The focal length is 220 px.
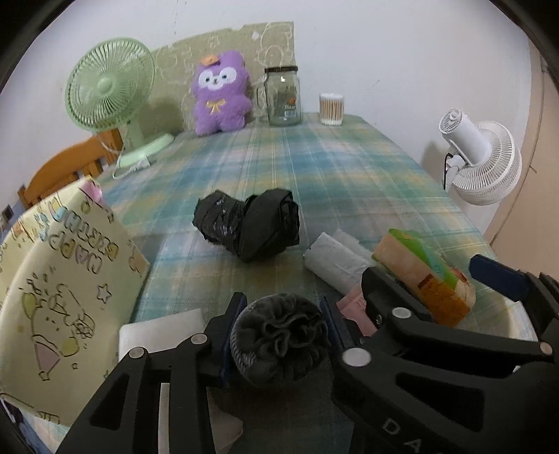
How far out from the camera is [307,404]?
92 mm

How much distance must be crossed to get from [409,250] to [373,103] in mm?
567

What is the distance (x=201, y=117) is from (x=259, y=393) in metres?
0.508

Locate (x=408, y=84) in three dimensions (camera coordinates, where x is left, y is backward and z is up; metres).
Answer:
(-0.366, -0.406, 0.462)

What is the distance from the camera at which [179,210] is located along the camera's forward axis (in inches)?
8.81

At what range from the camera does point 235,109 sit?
1.316 feet

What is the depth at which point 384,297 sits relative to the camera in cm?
8.6

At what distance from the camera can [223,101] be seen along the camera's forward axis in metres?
0.382

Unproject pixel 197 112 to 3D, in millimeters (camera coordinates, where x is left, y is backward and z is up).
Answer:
(194, -399, 305)

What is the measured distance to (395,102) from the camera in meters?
0.455

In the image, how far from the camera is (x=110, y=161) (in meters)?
0.496

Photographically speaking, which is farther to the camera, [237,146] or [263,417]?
[237,146]

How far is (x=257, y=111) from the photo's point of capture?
1.555 feet

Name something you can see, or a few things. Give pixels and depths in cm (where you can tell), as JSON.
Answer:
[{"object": "purple plush toy", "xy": [219, 95], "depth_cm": 37.3}, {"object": "glass jar", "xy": [282, 96]}, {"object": "white rolled bag", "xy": [334, 258], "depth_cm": 13.5}, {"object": "black rolled bag", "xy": [251, 223], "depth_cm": 13.9}, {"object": "cotton swab tub", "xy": [331, 109], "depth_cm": 39.3}, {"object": "green fan", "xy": [111, 90]}]

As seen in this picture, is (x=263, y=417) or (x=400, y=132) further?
(x=400, y=132)

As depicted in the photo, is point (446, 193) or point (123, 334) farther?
point (446, 193)

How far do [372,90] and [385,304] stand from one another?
23.98 inches

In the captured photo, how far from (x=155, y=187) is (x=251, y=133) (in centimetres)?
23.1
